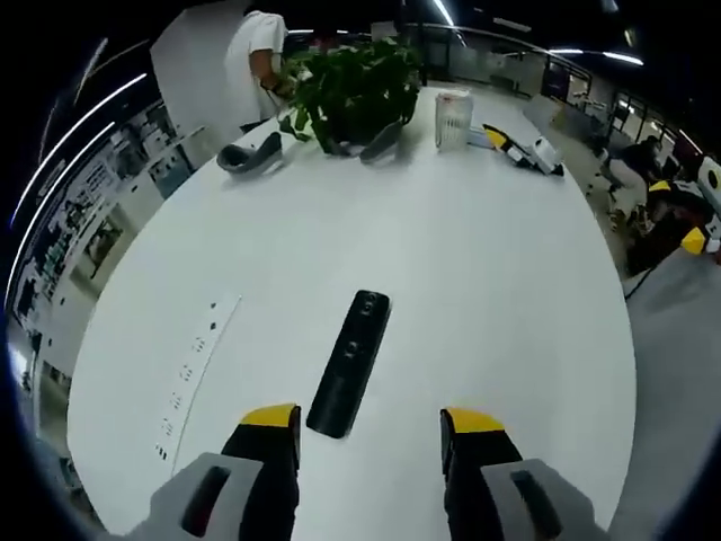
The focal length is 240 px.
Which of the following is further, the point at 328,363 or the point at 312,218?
the point at 312,218

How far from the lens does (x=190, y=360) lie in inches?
9.05

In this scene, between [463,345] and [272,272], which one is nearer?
[463,345]

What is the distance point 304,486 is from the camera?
0.513ft

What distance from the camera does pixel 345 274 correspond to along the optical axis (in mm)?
281

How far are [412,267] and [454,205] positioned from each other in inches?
5.56

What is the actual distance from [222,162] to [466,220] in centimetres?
51.9

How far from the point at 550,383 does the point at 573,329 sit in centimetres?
8.3

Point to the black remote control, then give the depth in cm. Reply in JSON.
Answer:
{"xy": [350, 363], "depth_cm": 21.3}

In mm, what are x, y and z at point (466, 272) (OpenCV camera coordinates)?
(114, -17, 270)

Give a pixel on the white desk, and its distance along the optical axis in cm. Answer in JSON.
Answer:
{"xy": [507, 294], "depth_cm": 24.8}

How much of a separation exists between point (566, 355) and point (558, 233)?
8.25 inches

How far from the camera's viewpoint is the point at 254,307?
0.27m

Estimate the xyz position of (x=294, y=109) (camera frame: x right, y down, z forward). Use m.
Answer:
(-0.170, -0.388, 0.396)

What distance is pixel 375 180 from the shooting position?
1.262 feet

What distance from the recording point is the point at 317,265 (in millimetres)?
292

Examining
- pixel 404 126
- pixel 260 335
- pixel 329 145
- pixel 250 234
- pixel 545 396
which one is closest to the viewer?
pixel 545 396

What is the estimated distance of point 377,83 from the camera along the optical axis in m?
0.34

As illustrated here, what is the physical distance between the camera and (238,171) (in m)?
0.42
